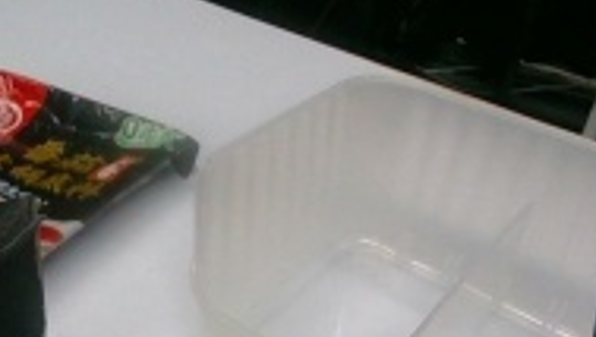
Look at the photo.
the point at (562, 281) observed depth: 30.8 centimeters
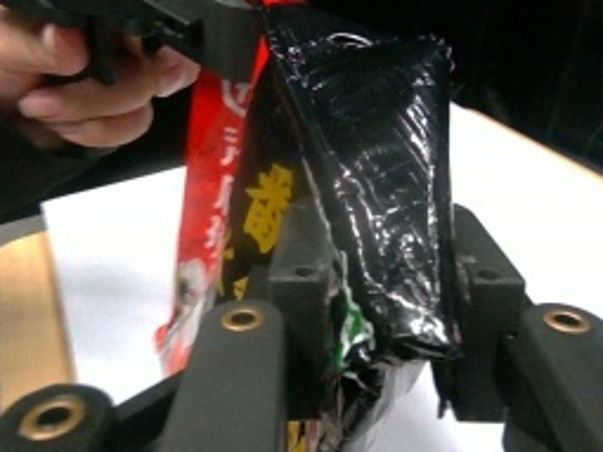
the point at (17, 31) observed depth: 19.1 centimeters
